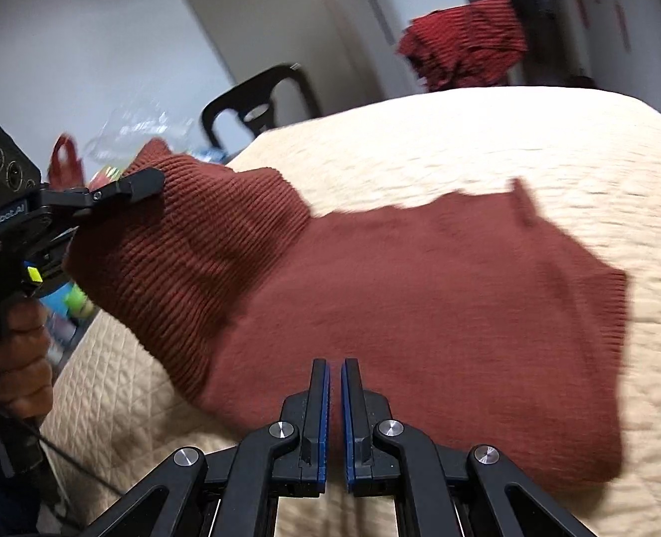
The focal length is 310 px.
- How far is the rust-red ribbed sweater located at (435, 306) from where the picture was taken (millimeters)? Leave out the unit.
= 148
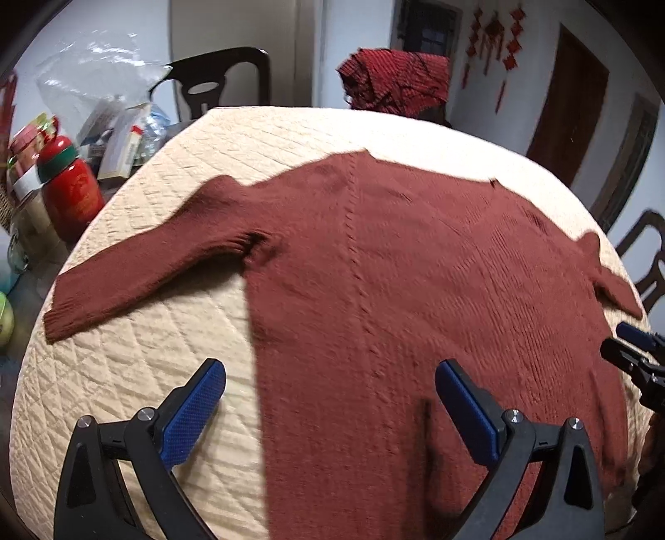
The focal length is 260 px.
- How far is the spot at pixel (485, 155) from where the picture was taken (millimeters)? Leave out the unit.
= 378
